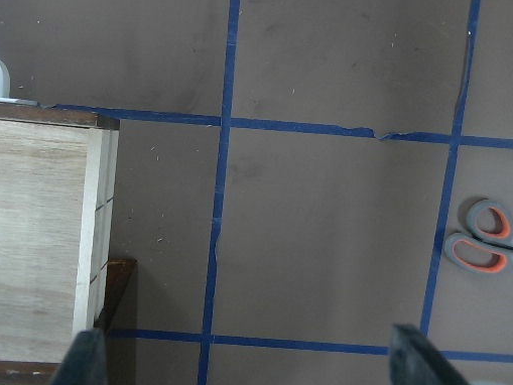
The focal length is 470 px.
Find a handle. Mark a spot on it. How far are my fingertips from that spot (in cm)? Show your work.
Where the fingertips would meet: at (243, 338), depth: about 16.0 cm
Handle: at (505, 236), depth: about 49.1 cm
Ahead = object depth - fingertip depth = 49.1 - 16.0 = 33.1 cm
Right of the fingertips: about 30.1 cm
Down from the fingertips: about 1.2 cm
Distance = sqrt(ahead^2 + right^2 + down^2) = sqrt(33.1^2 + 30.1^2 + 1.2^2) = 44.8 cm
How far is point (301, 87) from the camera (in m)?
0.474
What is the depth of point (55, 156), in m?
0.364
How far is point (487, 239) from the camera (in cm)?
49.5
